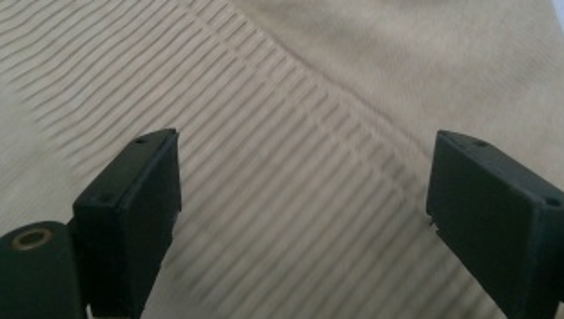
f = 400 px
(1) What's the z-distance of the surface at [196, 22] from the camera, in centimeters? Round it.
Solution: Looks like 16 centimeters.
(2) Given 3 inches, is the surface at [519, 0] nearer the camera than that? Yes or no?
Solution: no
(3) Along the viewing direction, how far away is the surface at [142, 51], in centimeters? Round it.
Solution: I'd estimate 16 centimeters.
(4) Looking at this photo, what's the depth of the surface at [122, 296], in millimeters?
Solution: 70 millimeters, roughly.
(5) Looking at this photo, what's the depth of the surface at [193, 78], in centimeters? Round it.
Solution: The depth is 16 centimeters.
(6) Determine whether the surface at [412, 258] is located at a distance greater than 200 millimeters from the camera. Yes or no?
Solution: no
